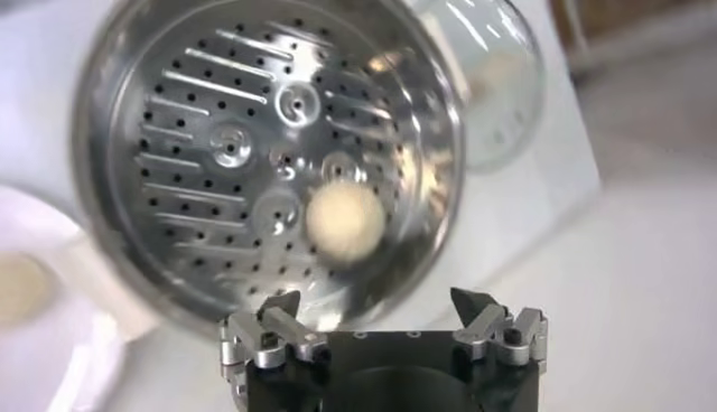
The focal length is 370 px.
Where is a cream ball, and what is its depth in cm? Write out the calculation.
Pixel: (344, 221)
Opposite edges: (307, 206), (381, 236)
Span in the image = sqrt((381 - 307)^2 + (236 - 206)^2) = 80 px
Real span ≈ 7.2 cm
Depth = focal length * real span / span in the image = 370 * 7.2 / 80 = 33.3 cm
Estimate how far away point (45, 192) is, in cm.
39.3
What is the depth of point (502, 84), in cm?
60.5
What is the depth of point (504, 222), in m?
0.634
